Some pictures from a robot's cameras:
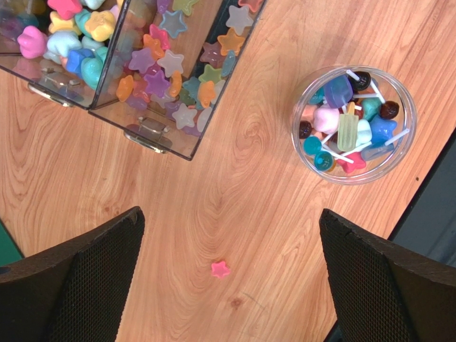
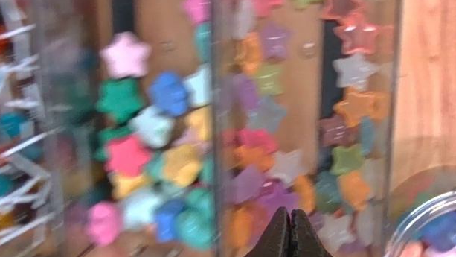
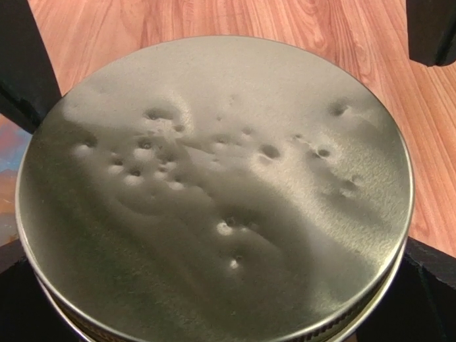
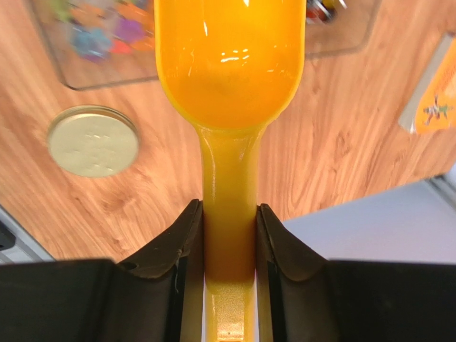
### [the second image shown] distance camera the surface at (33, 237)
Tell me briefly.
Roughly 279 millimeters from the viewpoint.

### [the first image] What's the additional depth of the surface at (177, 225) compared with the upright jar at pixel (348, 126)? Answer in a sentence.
The gap is 97 millimeters.

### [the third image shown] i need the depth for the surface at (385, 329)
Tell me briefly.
Estimated at 108 millimeters.

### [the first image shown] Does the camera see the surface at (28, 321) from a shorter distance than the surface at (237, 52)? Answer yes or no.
Yes.

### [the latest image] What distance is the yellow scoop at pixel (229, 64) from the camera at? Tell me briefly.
Around 102 millimeters.

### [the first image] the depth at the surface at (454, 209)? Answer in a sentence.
That's 288 millimeters.

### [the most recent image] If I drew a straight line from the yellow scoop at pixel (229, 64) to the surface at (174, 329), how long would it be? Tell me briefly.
Just about 79 millimeters.

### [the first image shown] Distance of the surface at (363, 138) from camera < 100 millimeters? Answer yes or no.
No.

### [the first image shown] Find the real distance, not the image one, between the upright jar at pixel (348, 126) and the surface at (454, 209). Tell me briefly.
roughly 159 millimeters

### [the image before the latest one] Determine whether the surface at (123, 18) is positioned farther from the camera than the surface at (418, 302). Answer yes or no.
Yes.

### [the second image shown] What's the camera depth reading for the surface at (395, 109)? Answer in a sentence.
It's roughly 260 millimeters from the lens.

